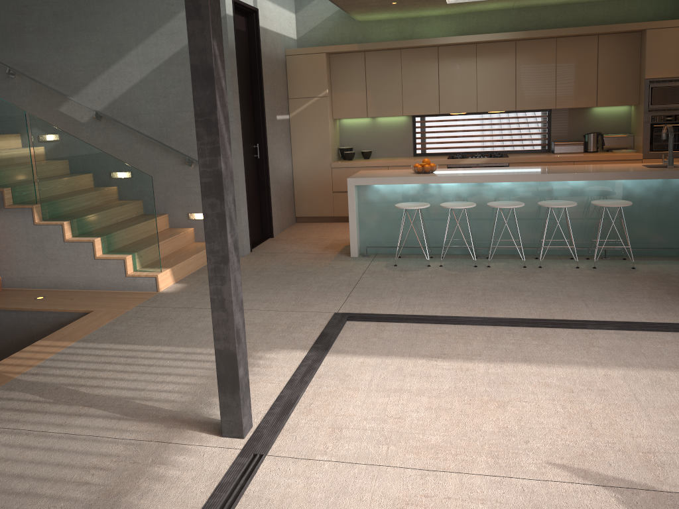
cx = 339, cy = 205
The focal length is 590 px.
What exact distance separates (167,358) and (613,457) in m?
2.81

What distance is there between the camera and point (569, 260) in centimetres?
607

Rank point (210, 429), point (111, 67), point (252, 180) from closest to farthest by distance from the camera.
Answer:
point (210, 429) → point (111, 67) → point (252, 180)

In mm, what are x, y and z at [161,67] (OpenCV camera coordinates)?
(-2061, -1591, 6783)

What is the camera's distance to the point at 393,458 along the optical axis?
2799mm

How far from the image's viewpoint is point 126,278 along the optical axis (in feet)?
18.7

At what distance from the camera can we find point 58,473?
278cm

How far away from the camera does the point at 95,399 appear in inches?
138

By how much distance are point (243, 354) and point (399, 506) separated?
3.42 ft

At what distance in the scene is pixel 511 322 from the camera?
441cm

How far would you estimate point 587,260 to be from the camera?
19.8ft

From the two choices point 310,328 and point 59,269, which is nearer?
point 310,328

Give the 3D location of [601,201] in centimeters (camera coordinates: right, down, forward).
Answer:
(264, -4, 590)

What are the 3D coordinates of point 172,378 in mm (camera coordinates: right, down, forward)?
(-1068, 1107, 3739)

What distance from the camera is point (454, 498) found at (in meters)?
2.49

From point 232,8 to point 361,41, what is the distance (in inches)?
106

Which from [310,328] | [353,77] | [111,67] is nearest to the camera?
[310,328]

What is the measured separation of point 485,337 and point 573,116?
205 inches

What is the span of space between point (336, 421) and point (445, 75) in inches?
241

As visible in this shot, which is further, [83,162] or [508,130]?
[508,130]

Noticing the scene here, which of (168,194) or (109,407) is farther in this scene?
(168,194)

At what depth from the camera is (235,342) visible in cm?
292

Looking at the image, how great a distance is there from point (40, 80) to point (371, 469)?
647 centimetres
